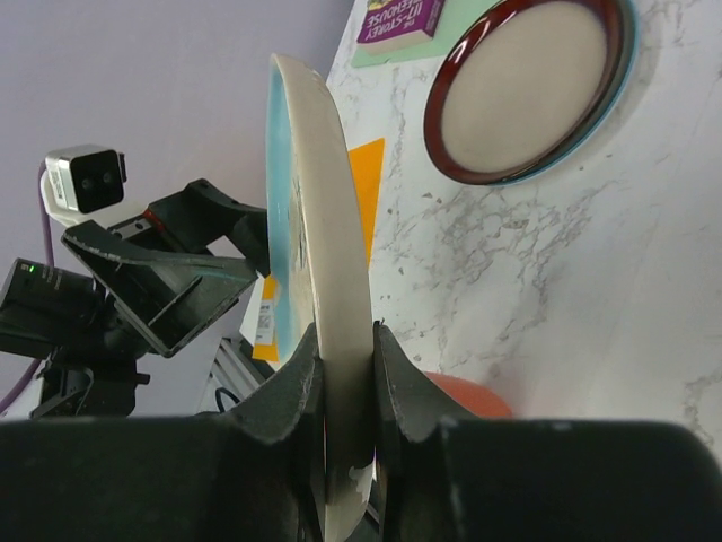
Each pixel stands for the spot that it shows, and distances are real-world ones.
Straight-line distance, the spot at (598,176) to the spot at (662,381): 0.165m.
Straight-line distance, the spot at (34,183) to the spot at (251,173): 0.321m.
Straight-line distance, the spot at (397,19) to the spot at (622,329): 0.488m.
